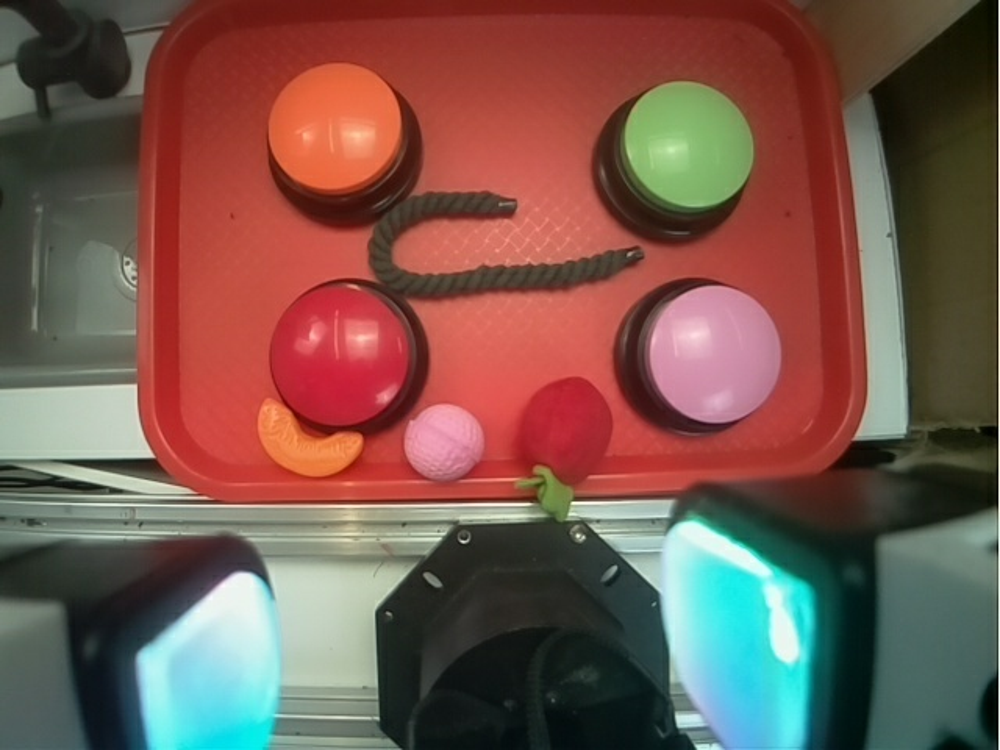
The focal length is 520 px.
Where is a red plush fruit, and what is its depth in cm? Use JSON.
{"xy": [564, 436], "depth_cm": 25.1}
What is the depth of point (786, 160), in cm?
29.9
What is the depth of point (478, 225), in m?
0.293
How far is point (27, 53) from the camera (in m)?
0.270
